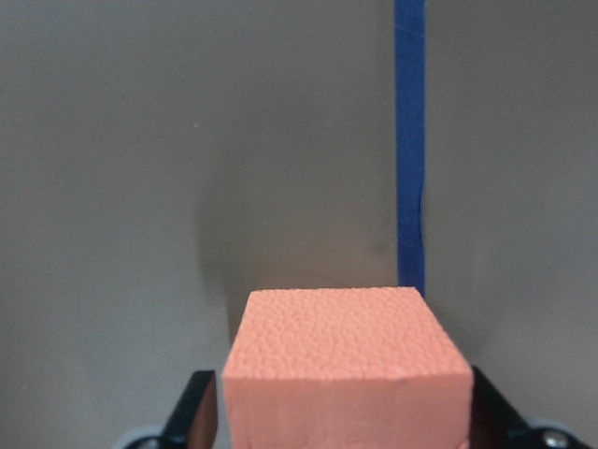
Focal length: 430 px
How far away from the fingertips is the orange block? Round it. Answer: 6 cm
